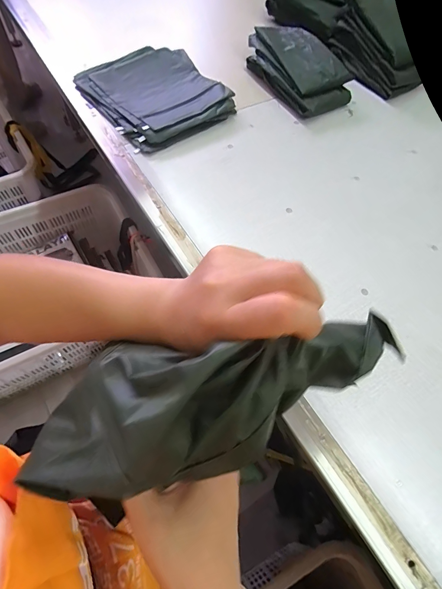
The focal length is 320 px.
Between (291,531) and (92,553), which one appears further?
(291,531)

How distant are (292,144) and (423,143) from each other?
0.38 metres

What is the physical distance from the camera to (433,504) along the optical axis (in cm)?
47.0

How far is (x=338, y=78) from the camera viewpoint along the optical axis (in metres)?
0.91

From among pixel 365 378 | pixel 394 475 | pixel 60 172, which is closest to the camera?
pixel 394 475

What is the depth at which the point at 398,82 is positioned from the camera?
3.078 ft

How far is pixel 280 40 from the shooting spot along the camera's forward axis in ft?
3.15

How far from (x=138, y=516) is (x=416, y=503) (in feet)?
1.52

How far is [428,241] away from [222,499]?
2.394ft

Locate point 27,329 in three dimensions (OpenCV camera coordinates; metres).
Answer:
(-0.158, 0.029, 0.264)

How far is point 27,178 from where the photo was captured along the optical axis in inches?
49.93

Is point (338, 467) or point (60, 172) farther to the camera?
point (60, 172)

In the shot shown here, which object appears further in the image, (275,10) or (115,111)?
(275,10)

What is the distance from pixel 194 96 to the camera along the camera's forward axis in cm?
87.4

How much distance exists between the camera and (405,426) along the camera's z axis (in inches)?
20.33

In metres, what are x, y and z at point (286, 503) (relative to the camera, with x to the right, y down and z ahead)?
(0.230, 0.734, 1.133)

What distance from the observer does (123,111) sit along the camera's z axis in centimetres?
82.5

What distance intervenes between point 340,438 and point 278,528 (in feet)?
2.72

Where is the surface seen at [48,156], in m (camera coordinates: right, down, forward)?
(-0.828, -0.664, 1.544)

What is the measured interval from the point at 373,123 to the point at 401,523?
0.96 meters

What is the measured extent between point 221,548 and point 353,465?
352 mm

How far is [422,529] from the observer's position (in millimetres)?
459

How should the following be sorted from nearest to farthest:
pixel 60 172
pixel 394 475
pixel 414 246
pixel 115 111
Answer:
1. pixel 394 475
2. pixel 414 246
3. pixel 115 111
4. pixel 60 172
